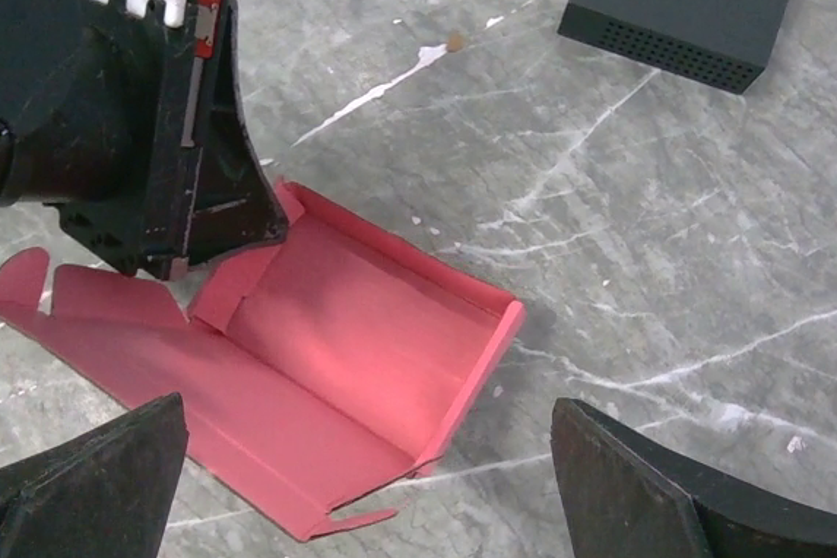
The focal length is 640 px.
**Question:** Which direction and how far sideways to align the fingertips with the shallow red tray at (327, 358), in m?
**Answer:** To be in line with the shallow red tray at (327, 358), the fingertips should slide 0.025m left.

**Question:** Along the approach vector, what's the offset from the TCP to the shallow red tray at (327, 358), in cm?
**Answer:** The forward offset of the shallow red tray at (327, 358) from the gripper's fingertips along the gripper's pointing direction is 10.3cm.

